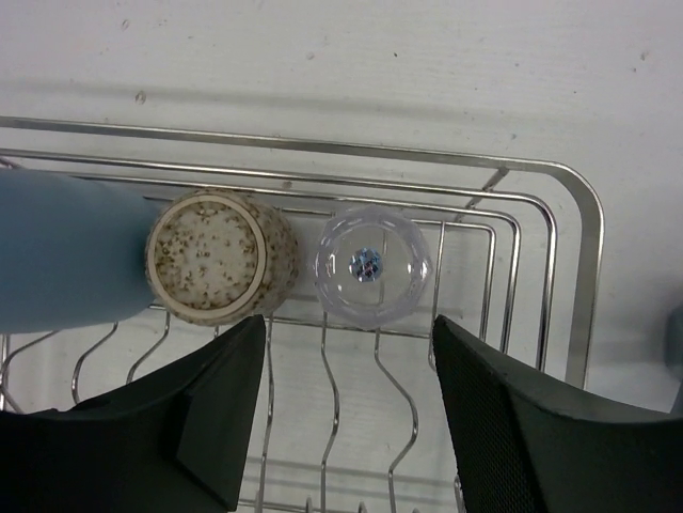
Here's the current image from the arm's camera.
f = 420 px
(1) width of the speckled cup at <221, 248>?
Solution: 7.4 cm.
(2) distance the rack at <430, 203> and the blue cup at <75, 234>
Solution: 18.4 cm.
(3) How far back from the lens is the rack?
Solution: 25.5 cm.
